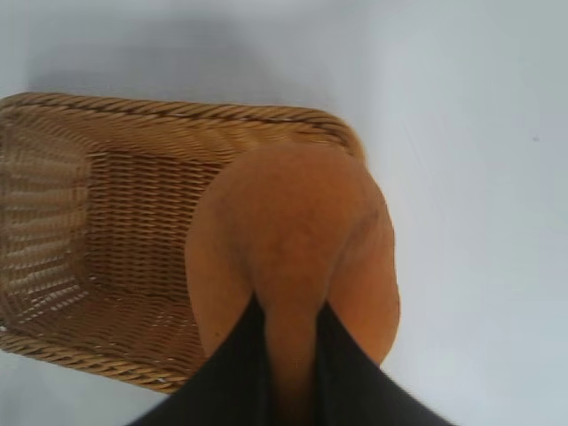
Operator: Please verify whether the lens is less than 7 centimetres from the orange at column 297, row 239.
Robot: nope
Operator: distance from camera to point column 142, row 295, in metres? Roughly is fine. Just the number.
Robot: 0.37
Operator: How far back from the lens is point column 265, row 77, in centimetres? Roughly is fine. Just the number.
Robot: 35
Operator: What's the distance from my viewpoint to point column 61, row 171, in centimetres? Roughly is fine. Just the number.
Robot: 36
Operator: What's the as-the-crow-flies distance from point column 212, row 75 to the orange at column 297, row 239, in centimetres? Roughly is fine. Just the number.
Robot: 29
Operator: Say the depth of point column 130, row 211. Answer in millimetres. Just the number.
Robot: 375
